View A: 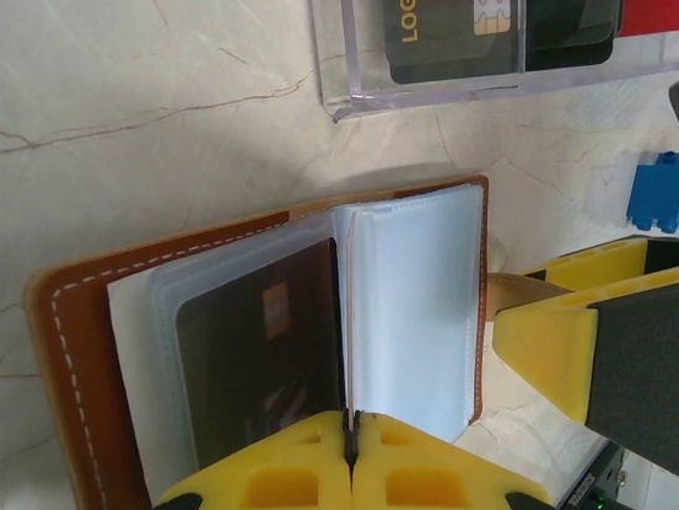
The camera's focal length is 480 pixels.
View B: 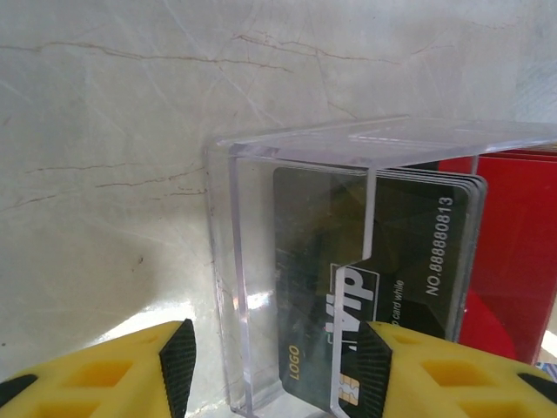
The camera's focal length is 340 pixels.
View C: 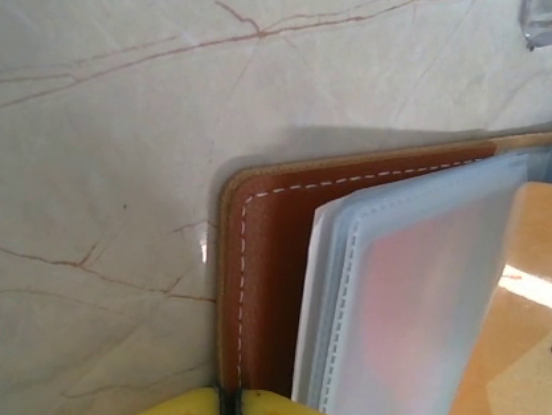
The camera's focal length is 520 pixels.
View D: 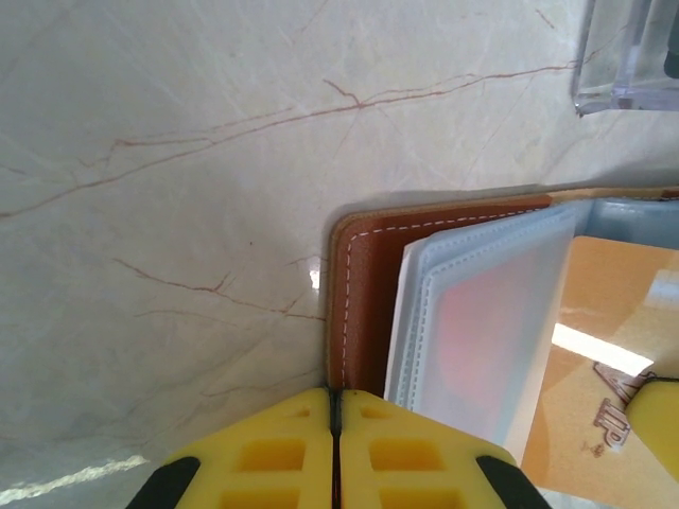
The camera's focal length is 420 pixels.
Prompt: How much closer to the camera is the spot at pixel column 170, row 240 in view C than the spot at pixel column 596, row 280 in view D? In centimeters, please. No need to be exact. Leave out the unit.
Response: 3

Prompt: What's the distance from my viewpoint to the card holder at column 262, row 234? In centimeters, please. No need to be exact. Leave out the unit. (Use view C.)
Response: 8

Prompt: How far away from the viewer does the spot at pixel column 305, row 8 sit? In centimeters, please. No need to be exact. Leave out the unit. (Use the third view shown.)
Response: 7

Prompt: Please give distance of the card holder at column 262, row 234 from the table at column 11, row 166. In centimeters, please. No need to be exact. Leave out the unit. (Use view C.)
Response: 4

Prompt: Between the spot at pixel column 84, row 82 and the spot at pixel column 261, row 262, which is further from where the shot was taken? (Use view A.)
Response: spot at pixel column 261, row 262

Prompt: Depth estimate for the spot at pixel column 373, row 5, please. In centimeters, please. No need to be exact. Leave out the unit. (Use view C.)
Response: 8

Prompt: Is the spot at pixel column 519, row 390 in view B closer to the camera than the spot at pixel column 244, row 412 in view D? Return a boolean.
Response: true

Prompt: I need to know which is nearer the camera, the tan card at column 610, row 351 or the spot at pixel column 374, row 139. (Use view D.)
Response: spot at pixel column 374, row 139

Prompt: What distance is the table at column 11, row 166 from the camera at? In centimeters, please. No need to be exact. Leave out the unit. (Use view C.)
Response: 6

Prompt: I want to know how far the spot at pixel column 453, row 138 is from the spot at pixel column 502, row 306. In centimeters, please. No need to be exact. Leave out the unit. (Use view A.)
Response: 7

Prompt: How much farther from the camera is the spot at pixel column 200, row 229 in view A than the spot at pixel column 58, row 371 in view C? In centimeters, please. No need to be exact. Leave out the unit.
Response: 3

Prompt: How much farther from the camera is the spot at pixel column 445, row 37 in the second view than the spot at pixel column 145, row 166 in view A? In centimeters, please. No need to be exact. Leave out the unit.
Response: 5

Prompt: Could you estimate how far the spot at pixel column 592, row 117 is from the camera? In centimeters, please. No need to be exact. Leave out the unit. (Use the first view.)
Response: 27

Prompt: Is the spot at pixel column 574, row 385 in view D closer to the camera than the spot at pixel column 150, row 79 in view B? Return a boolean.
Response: false

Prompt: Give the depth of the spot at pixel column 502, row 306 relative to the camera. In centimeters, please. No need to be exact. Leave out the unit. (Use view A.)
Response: 20

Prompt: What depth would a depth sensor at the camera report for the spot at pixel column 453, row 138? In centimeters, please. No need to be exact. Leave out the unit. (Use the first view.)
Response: 17

